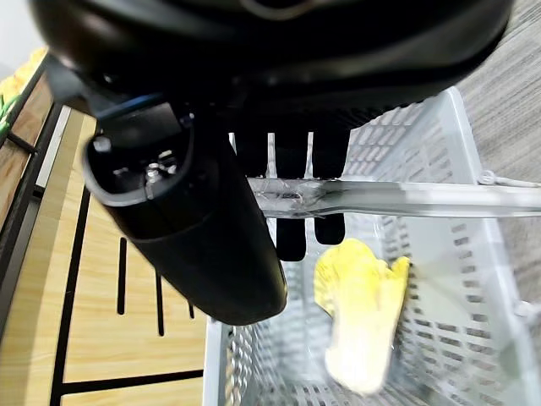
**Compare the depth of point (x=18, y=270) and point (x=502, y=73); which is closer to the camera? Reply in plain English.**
Depth-wise, of point (x=18, y=270) and point (x=502, y=73), the nearer is point (x=18, y=270).

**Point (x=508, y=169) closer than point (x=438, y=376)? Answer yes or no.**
no

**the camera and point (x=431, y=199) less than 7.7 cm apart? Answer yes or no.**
no

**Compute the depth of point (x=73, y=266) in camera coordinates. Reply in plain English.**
Along the camera's viewing axis, point (x=73, y=266) is 47.6 cm out.

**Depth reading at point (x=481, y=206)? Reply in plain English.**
From the lens, point (x=481, y=206) is about 12.3 cm away.

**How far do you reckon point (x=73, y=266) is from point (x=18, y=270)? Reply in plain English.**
In the real scene, point (x=73, y=266) and point (x=18, y=270) are separated by 9.1 cm, point to point.

